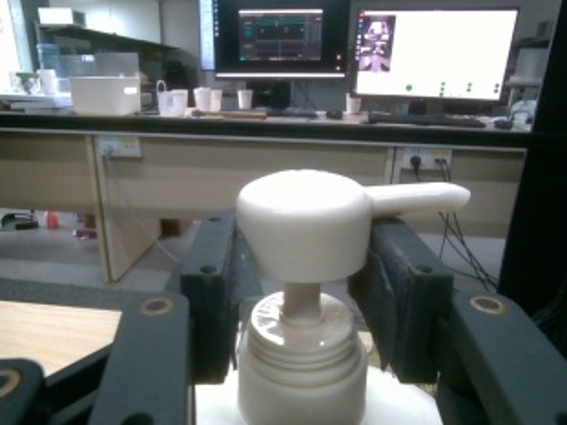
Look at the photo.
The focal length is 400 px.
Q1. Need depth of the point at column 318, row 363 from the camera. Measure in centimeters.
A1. 8.1 cm

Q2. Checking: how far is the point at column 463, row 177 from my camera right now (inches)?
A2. 59.6 in

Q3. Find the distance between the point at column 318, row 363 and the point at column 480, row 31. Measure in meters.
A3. 1.894 m

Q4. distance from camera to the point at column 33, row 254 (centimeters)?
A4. 202.6 cm

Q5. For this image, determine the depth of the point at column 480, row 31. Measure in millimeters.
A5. 1629 mm

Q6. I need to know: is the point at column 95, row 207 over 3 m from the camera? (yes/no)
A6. no

